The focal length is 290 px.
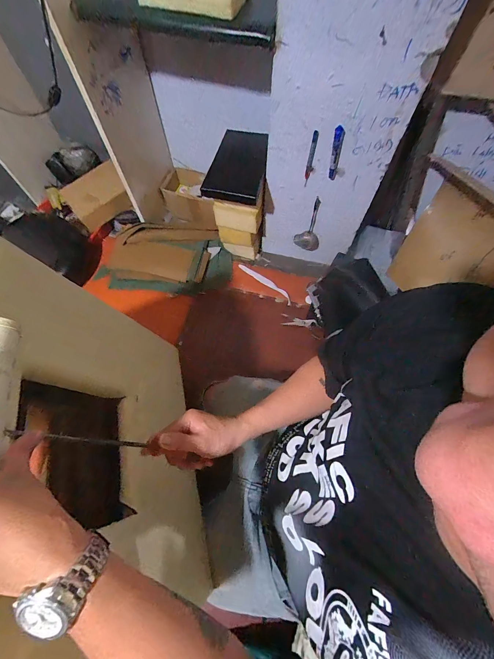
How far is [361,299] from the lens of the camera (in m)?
0.969

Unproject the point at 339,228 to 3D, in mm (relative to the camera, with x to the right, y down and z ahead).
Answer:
(303, -329, 938)

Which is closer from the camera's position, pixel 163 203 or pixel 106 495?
pixel 106 495

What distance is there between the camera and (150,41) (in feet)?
2.565

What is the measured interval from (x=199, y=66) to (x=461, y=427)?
41.06 inches

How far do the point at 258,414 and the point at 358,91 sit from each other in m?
0.674

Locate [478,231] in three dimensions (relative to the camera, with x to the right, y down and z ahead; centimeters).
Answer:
(70.1, -29.5, 86.9)

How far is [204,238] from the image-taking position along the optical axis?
1095 mm

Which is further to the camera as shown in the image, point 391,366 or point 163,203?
point 163,203

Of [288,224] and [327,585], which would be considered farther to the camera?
[288,224]

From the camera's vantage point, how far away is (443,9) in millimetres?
443

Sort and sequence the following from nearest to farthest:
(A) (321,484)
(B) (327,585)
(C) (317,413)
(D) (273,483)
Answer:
(B) (327,585), (A) (321,484), (D) (273,483), (C) (317,413)

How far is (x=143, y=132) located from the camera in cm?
101.1

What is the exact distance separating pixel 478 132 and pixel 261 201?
0.587 meters

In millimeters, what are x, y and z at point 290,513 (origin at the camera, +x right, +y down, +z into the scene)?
(53, 226, 353)

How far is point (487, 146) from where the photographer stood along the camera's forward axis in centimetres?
76.2

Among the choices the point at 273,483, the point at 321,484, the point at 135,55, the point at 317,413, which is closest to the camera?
the point at 321,484

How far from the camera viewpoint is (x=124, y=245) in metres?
1.068

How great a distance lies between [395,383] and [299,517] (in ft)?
0.660

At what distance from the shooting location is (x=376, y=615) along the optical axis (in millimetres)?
205

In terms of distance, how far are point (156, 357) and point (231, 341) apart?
376 millimetres

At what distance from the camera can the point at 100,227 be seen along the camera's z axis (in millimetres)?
1113

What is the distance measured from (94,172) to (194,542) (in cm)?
119.8
